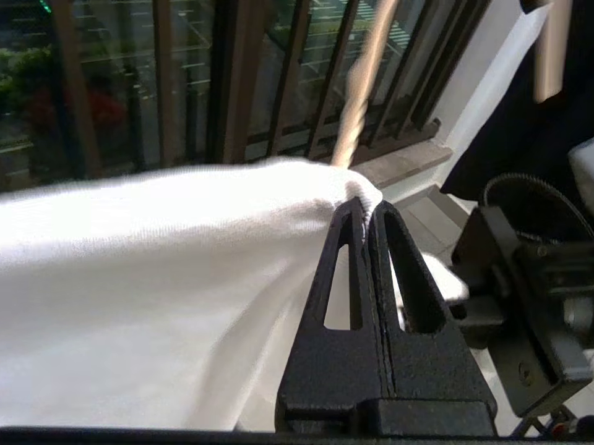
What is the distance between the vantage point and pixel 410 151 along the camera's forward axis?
1362 millimetres

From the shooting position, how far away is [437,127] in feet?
4.65

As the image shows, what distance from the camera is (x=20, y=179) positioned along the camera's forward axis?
0.69 meters

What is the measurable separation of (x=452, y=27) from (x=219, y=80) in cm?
74.9

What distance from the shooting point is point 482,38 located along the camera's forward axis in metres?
1.20

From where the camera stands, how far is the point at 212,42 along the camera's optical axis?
0.72 meters

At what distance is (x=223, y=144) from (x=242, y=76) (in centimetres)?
14.7

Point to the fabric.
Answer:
[118, 246]

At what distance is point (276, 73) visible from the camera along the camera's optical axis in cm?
83.4

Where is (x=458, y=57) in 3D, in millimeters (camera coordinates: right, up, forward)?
(497, 510, 1199)

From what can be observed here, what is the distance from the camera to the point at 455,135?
4.623ft

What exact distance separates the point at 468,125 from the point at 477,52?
0.24m

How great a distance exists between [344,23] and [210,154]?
39.5 cm

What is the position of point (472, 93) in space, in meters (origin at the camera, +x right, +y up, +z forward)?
(0.588, 0.432, 1.300)

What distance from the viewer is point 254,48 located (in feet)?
2.47
